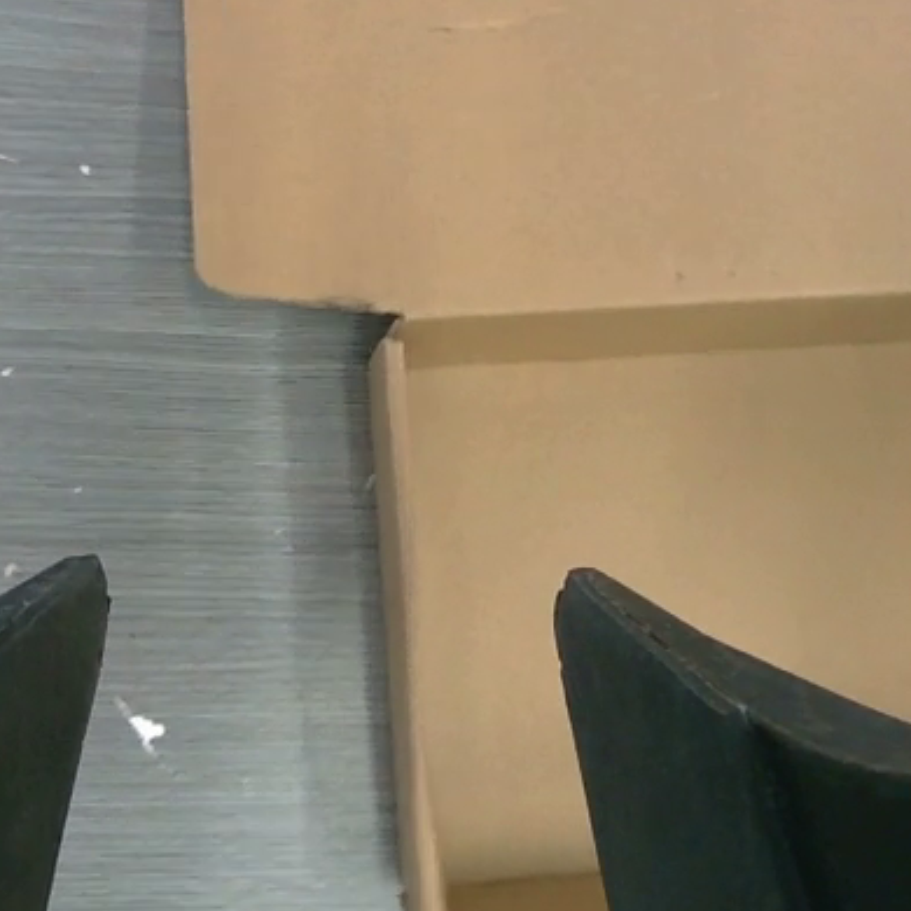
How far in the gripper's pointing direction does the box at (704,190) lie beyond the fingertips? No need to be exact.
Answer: 16 cm
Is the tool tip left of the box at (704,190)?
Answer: Yes
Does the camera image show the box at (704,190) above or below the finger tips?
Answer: Above
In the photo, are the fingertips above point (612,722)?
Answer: Yes
